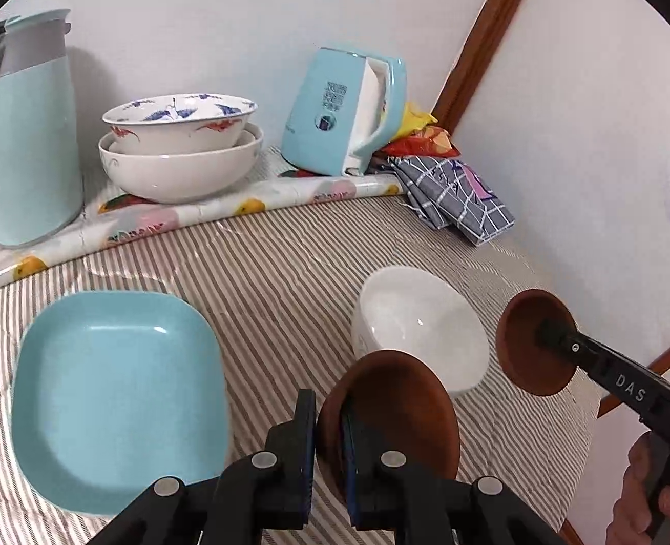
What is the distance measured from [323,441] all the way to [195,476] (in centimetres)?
10.7

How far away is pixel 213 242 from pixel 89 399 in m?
0.194

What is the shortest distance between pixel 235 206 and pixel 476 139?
685 millimetres

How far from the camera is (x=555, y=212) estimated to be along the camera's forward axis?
60.9cm

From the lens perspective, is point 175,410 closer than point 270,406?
Yes

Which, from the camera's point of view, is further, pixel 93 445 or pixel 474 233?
pixel 474 233

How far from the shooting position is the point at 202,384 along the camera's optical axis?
17.4cm

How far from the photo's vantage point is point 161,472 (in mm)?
137

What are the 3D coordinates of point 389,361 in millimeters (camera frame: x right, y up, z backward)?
(22, -36, -122)

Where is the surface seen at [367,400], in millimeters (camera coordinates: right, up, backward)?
(14, -55, -127)

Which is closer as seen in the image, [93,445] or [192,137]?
[93,445]

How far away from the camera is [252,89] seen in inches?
16.61

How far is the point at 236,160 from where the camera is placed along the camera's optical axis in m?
0.292

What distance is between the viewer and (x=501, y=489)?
5.7 cm

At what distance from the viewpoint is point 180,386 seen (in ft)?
0.579

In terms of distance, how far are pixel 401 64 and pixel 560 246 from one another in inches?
22.19

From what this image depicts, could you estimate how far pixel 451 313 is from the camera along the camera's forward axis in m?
0.276

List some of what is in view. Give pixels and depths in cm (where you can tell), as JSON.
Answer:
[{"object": "blue kettle", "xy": [341, 111], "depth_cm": 40.2}, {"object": "folded checked cloth", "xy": [459, 193]}, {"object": "blue thermos jug", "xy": [31, 126]}, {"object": "light blue square plate", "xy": [118, 398], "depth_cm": 15.6}, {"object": "white bowl", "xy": [420, 321], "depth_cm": 28.1}, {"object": "rolled fruit-print mat", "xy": [177, 219], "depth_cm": 28.2}]
